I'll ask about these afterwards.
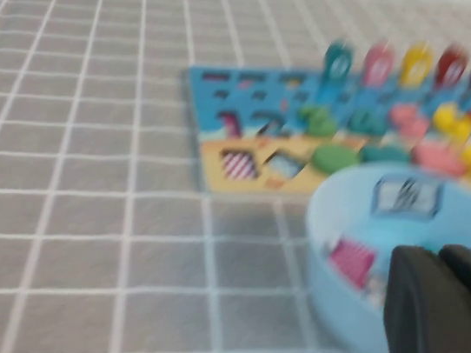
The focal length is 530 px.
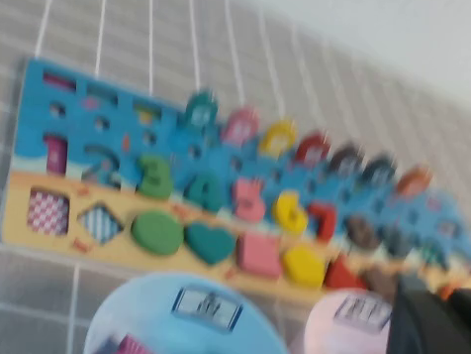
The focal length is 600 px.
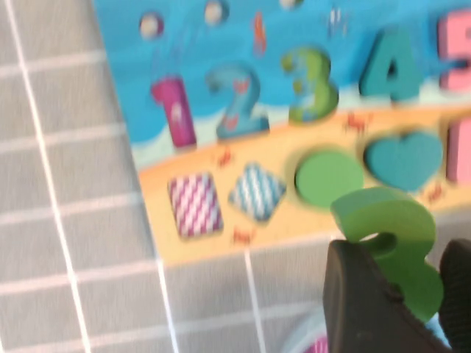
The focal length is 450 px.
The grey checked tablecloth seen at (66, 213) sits 239 millimeters from the camera.
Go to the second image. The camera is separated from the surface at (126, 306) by 314 millimeters.
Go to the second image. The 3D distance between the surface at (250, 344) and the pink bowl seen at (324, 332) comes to 80 millimeters.
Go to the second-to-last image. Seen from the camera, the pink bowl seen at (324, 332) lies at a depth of 398 millimeters.
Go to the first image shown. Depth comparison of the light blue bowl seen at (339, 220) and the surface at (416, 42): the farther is the surface at (416, 42).
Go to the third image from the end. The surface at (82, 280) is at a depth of 276 millimeters.
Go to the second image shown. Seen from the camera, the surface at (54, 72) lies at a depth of 451 millimeters.
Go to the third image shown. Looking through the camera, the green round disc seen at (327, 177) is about 226 millimeters away.
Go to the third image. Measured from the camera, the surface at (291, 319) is 245 millimeters away.
